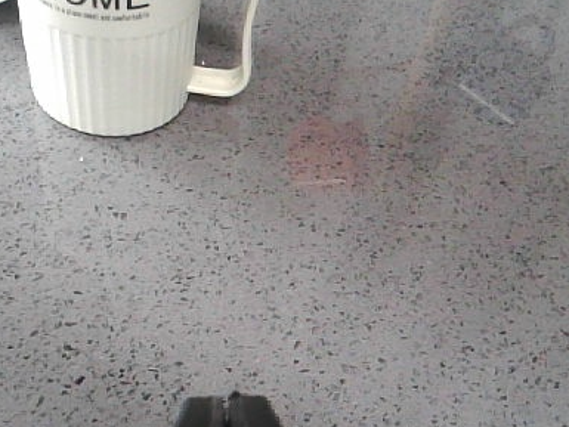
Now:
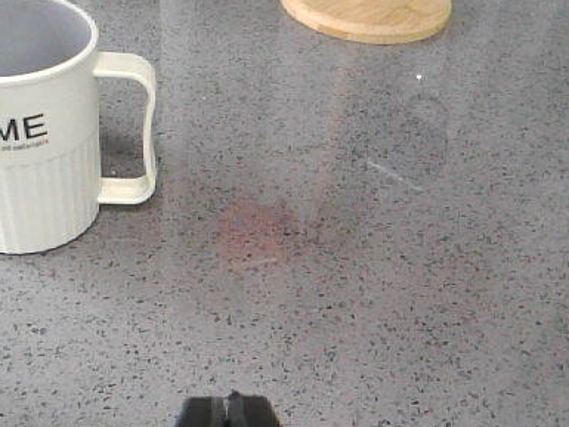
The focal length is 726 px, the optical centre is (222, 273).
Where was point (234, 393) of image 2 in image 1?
[315, 300]
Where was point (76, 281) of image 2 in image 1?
[159, 170]
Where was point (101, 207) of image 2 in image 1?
[189, 97]
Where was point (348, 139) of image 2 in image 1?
[454, 52]
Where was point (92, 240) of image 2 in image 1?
[178, 130]
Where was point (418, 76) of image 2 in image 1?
out of view
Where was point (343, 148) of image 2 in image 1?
[449, 61]
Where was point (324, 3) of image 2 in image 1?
out of view
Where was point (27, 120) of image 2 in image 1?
out of view
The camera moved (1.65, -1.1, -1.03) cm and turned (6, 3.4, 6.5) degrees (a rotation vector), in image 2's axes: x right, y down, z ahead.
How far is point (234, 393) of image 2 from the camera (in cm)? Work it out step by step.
Match in image 1: (315, 300)
Lens distortion: small
With the camera's turn undone = (315, 300) rotated by (-6, -3.4, -6.5) degrees = (279, 368)
Disparity in x = 279 − 234 = 45 px
Pixels from centre = 279 − 222 = 57 px
Depth = (focal length × move right − pixels from centre × move ahead) ÷ disparity = (726 × 1.65 − 57 × (-1.03)) ÷ 45 = (1197.9 − (-58.71)) ÷ 45 = 1256.61 ÷ 45 = 27.9 cm
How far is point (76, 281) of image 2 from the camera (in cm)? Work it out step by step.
Match in image 1: (159, 170)
Lens distortion: small
With the camera's turn undone = (159, 170) rotated by (-6, -3.4, -6.5) degrees = (109, 256)
Disparity in x = 109 − 76 = 33 px
Pixels from centre = 109 − 222 = -113 px
Depth = (focal length × move right − pixels from centre × move ahead) ÷ disparity = (726 × 1.65 − (-113) × (-1.03)) ÷ 33 = (1197.9 − 116.39) ÷ 33 = 1081.51 ÷ 33 = 32.8 cm
